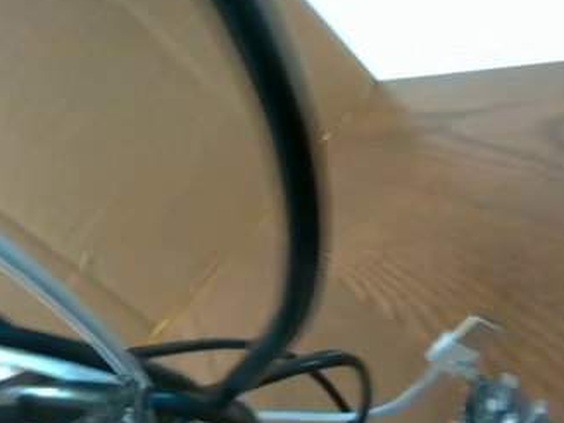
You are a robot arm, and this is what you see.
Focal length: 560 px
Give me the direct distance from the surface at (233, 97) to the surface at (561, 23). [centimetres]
54.0cm
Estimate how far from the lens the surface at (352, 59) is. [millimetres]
1022mm
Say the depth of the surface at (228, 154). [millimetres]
983mm
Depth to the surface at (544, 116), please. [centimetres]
58.2cm
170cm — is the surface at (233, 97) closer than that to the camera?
yes
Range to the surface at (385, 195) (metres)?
0.721m
